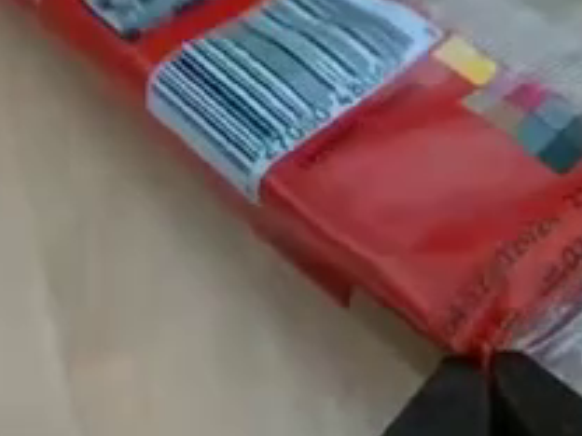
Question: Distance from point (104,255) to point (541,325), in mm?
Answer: The segment joining point (541,325) and point (104,255) has a length of 81 mm.

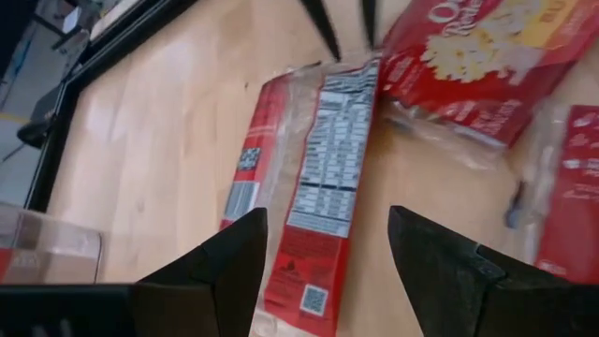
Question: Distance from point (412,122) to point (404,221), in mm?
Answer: The segment joining point (404,221) and point (412,122) has a length of 95 mm.

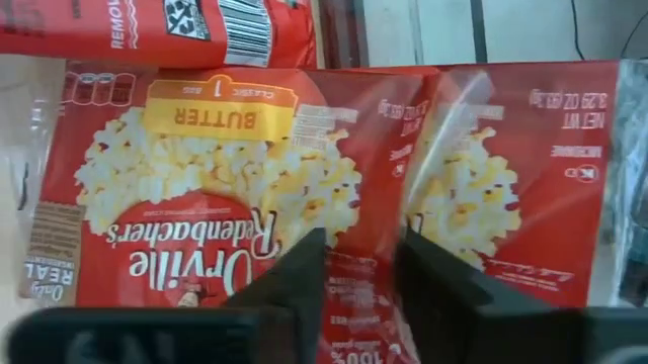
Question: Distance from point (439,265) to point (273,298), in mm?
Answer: The segment joining point (273,298) and point (439,265) has a length of 39 mm.

